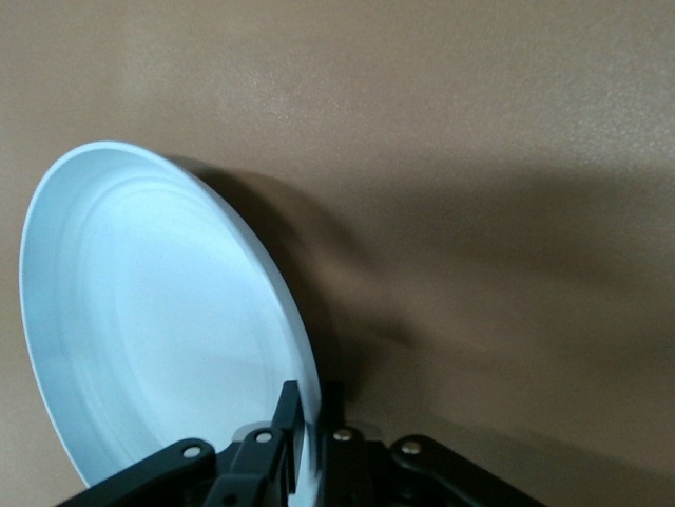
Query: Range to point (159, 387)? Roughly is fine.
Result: about 9 inches
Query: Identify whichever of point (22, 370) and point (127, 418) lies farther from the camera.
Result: point (22, 370)
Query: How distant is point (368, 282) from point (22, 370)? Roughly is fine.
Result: about 12 inches
